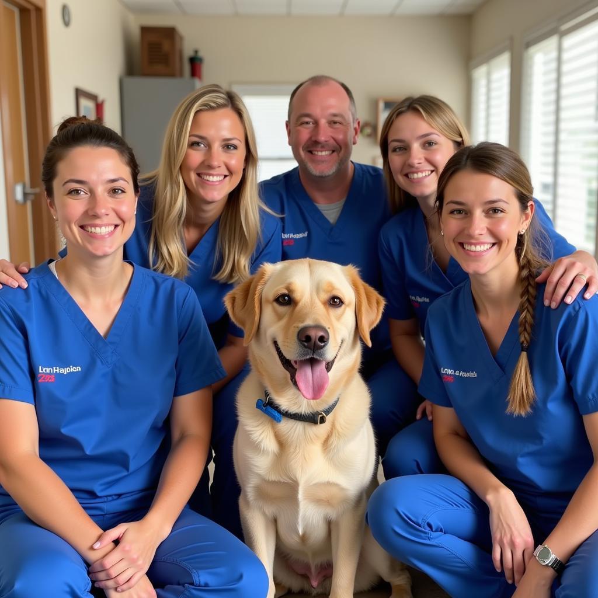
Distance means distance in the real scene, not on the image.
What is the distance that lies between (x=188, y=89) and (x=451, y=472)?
225 inches

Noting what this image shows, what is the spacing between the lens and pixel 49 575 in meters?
1.21

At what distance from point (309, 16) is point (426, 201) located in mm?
5675

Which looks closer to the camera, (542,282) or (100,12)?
(542,282)

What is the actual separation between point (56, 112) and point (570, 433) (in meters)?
4.42

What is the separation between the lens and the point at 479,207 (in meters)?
1.55

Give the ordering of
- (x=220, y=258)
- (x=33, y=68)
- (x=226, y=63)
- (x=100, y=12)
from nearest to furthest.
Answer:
(x=220, y=258), (x=33, y=68), (x=100, y=12), (x=226, y=63)

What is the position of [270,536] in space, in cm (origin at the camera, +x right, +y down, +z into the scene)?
(-7, 63, 166)

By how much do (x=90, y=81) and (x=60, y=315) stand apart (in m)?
4.68

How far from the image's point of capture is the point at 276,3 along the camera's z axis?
6566 mm

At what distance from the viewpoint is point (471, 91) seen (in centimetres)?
732

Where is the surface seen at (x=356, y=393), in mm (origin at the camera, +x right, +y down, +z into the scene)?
(157, 259, 1720)

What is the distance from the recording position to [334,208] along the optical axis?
2.56 meters

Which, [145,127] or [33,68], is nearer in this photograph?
[33,68]

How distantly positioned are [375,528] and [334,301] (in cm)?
57

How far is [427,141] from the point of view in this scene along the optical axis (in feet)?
7.13

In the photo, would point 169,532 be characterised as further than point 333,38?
No

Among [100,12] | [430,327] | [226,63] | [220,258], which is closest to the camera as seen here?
[430,327]

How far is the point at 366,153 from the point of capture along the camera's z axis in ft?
24.3

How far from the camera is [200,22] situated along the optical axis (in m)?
7.09

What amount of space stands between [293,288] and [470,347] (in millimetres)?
481

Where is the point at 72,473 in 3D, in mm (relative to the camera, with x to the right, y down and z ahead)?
(-536, 413, 1490)

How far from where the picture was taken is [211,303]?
2.18m
